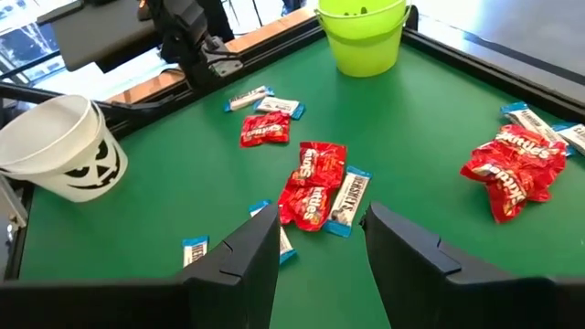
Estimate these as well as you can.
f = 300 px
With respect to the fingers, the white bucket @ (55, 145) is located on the left.
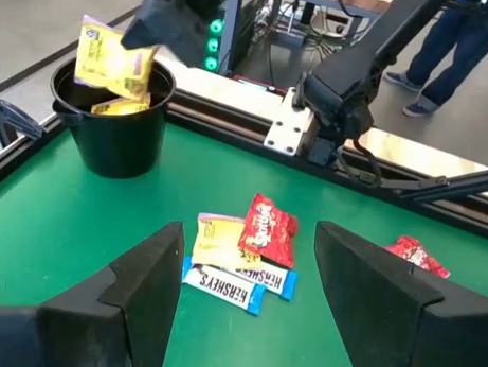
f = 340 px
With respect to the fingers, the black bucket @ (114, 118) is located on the left.
